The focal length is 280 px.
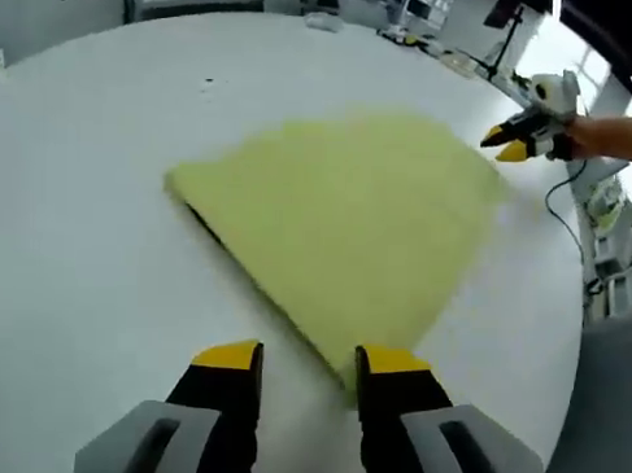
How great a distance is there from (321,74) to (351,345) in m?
0.424

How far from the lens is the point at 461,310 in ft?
0.631

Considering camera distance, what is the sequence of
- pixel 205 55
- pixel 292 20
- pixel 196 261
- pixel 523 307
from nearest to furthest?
pixel 196 261
pixel 523 307
pixel 205 55
pixel 292 20

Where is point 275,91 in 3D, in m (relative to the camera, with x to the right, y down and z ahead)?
(-0.053, -0.192, 0.326)

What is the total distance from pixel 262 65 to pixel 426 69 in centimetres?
66.4

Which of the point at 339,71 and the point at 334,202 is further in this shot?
the point at 339,71

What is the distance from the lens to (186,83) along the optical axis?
290 millimetres

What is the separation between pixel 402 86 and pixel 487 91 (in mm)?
911

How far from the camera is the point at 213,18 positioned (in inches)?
23.10

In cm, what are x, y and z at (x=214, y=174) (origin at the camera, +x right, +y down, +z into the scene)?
(-8.0, -4.9, 20.3)

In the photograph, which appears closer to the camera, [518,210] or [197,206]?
[197,206]

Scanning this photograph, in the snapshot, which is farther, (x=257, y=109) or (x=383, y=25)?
(x=383, y=25)

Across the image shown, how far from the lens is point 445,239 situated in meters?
0.232

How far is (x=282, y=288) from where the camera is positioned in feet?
0.527

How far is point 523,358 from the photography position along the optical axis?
0.178 meters

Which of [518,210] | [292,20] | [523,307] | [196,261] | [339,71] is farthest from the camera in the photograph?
[292,20]

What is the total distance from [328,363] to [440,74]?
3.316 ft

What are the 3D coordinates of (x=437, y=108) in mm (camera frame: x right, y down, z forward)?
(254, -261, 483)

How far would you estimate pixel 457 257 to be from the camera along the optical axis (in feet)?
0.734

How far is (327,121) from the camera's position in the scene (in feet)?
0.988

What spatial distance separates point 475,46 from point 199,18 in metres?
5.221

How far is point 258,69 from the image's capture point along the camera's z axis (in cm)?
36.4

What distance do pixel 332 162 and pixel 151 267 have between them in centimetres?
17.8
